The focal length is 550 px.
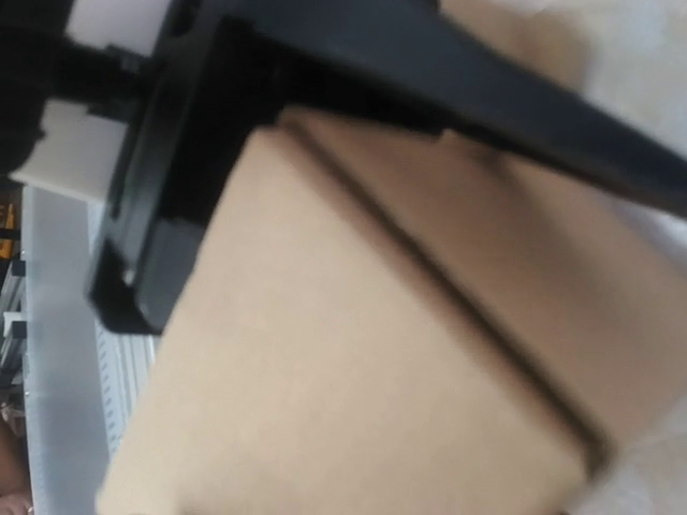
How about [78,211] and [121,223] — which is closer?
[121,223]

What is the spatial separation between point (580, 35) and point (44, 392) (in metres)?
0.770

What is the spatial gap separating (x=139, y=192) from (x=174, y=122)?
1.8 centimetres

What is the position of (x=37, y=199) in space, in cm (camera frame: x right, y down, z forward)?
(-50.4, -9.9, 84.5)

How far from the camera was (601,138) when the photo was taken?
6.1cm

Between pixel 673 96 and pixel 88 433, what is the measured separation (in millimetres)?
555

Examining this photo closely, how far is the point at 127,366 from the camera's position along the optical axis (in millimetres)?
425

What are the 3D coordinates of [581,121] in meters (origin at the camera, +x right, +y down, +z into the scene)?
(0.030, -0.017, 0.062)

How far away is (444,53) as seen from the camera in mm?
69

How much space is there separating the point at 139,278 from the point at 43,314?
74.2 cm

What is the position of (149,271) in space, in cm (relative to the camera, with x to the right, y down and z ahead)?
(-3.4, 0.3, 9.6)

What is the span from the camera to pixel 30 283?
83.1 cm

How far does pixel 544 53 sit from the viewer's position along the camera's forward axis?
6.20 inches

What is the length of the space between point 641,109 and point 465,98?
0.332ft

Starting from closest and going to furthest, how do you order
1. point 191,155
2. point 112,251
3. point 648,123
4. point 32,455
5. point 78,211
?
point 191,155 → point 112,251 → point 648,123 → point 78,211 → point 32,455

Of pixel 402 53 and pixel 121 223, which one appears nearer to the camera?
pixel 402 53

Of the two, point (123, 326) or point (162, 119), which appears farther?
point (123, 326)

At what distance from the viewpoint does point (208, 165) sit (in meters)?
0.095

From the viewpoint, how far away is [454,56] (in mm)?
69

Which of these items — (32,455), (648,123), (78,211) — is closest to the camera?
(648,123)

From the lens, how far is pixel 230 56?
88 millimetres

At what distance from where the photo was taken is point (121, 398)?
43.0 centimetres
